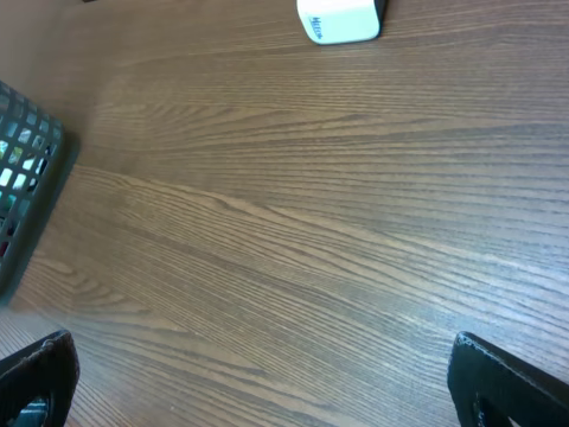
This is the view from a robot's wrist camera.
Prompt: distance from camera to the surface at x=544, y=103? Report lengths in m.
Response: 0.340

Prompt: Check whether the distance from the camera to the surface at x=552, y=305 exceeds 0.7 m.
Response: no

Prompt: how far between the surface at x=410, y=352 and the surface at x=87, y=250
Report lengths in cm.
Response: 47.7

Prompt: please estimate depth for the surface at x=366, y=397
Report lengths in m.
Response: 0.331

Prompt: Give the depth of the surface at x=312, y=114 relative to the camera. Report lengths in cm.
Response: 45.1

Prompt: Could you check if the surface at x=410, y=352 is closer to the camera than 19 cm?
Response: no

